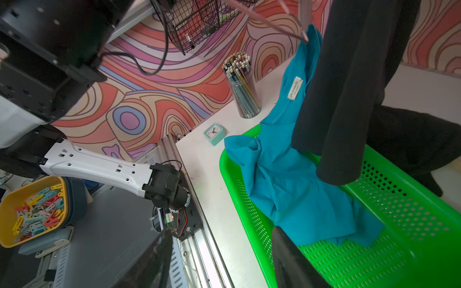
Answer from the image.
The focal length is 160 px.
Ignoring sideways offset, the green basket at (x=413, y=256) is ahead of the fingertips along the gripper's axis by 10.0 cm.
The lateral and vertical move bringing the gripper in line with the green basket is 31.4 cm right and 18.5 cm down.
